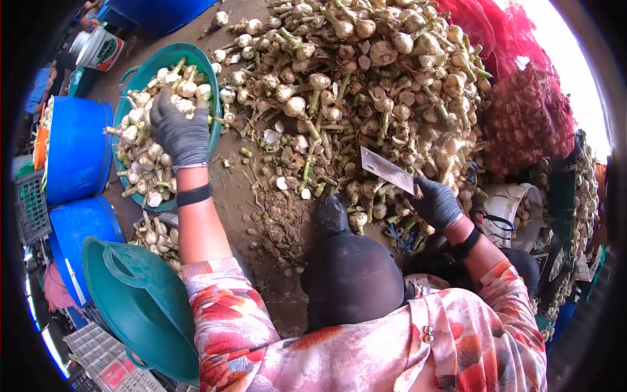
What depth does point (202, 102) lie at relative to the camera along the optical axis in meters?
0.274

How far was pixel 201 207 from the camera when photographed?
0.269 metres

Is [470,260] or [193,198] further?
[470,260]

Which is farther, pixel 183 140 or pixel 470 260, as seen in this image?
pixel 470 260

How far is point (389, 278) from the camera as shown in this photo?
206 millimetres

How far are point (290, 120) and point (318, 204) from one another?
0.277 m

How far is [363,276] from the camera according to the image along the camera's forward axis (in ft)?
0.666

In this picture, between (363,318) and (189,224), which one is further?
(189,224)

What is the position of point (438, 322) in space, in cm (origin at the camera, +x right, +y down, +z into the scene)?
(14.5, 14.3, 16.9)

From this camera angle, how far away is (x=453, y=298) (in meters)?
0.196

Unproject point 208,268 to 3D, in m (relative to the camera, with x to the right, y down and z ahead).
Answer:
(-0.158, 0.103, 0.257)

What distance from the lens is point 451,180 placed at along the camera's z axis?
18.34 inches

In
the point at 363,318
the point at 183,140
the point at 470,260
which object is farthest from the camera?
the point at 470,260

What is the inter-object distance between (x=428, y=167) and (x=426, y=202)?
185mm

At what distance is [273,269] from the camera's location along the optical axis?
2.266ft

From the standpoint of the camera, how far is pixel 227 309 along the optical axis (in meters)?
0.221

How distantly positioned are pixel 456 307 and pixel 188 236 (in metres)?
0.386

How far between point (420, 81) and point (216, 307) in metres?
0.590

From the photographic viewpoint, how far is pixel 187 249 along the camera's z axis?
0.837ft

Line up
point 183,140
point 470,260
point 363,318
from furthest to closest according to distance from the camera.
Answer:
point 470,260 → point 183,140 → point 363,318

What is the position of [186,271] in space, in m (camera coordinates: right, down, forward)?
(-0.196, 0.109, 0.247)

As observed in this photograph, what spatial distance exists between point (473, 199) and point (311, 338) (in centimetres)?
74.0

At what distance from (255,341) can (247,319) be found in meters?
0.039
